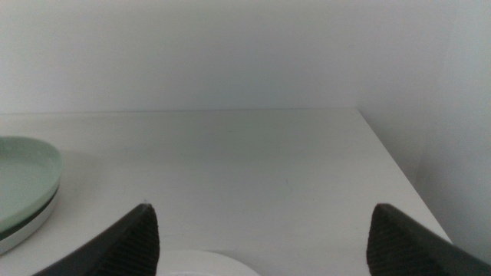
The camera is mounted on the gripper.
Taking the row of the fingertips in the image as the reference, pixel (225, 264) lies below it.
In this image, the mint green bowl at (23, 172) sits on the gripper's left.
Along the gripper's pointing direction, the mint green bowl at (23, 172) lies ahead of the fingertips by 306 mm.
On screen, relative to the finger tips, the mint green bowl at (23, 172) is higher.
